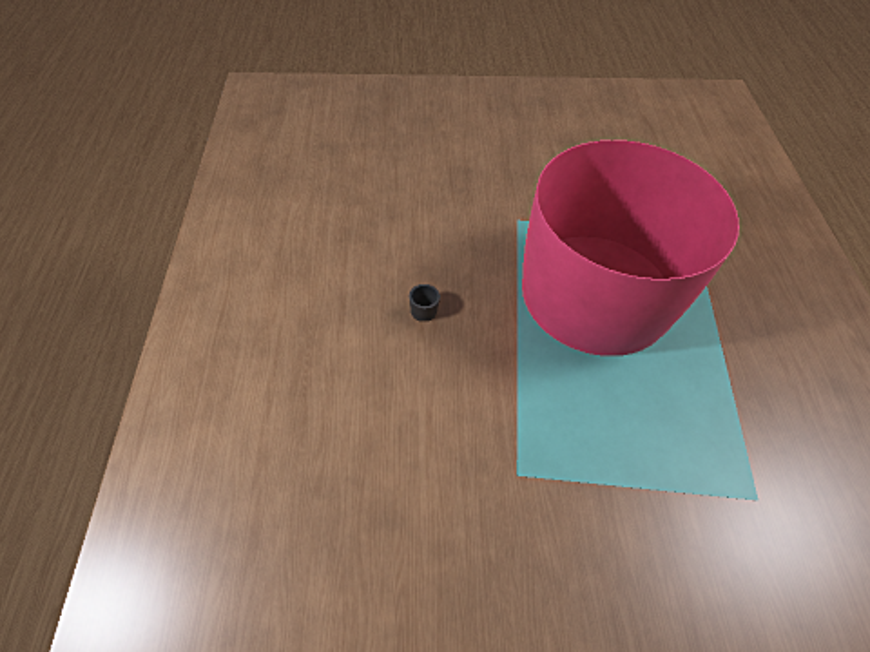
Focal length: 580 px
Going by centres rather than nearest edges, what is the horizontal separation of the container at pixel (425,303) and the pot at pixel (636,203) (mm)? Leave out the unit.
235

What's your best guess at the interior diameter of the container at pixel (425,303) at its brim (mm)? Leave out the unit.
32

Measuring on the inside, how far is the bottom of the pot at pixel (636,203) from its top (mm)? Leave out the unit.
157

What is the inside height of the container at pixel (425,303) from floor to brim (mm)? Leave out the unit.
28

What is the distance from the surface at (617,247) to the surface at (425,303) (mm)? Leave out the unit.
292

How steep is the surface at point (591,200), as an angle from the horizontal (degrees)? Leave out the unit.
86

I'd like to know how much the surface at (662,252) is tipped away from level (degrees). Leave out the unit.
83

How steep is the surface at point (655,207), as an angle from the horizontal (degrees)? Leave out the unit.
86

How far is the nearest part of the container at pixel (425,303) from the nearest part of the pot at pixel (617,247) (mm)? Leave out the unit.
110

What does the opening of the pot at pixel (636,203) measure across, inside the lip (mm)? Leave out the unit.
220

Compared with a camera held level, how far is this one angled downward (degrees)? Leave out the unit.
55

